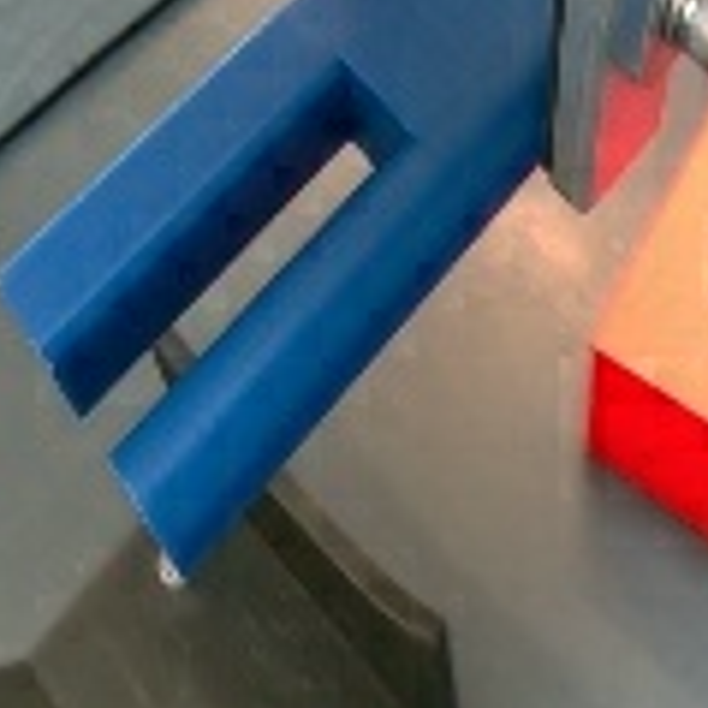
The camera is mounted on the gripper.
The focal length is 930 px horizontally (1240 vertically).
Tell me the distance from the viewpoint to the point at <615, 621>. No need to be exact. 296 mm
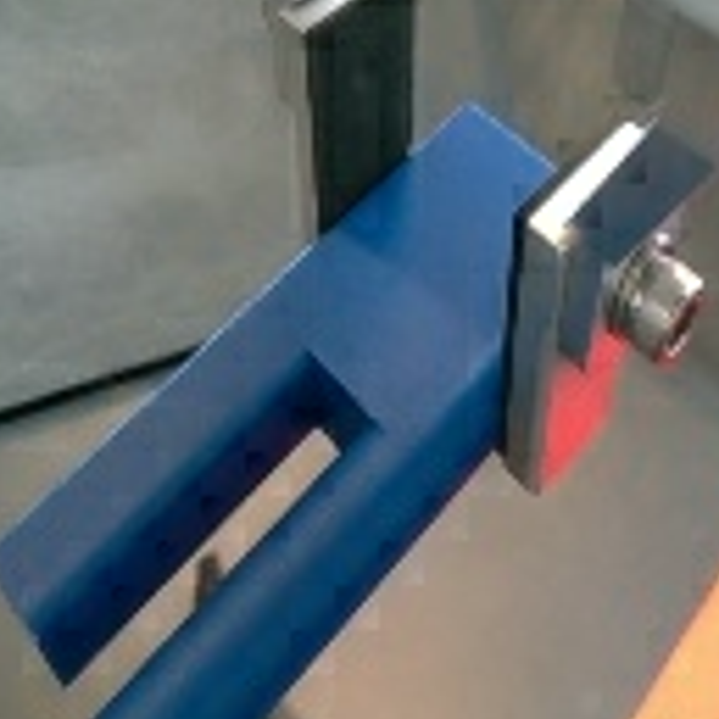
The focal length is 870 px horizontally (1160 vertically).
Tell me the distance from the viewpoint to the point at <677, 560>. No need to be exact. 425 mm
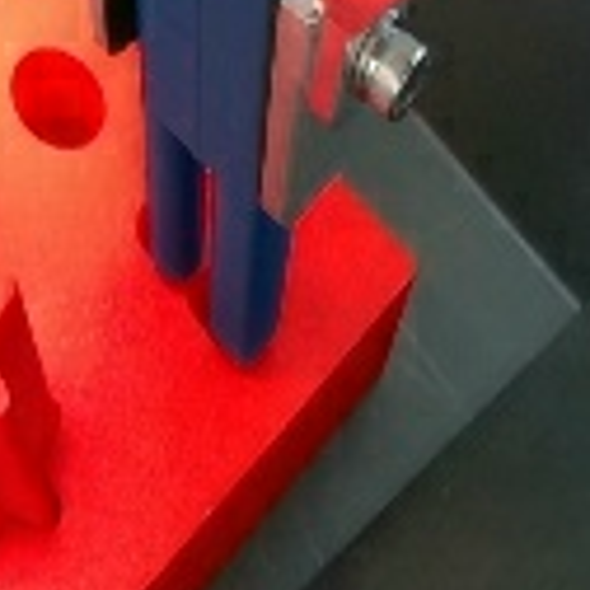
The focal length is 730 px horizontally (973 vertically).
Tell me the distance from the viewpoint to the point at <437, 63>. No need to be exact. 288 mm
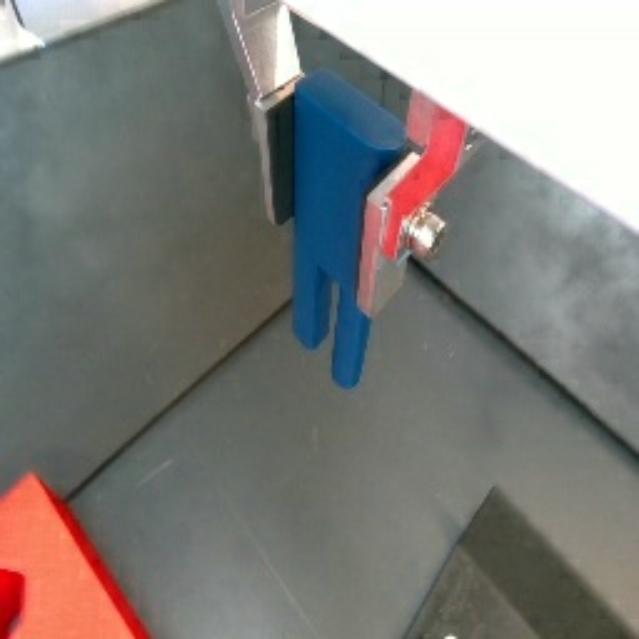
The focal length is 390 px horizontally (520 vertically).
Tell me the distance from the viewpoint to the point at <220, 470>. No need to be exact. 297 mm
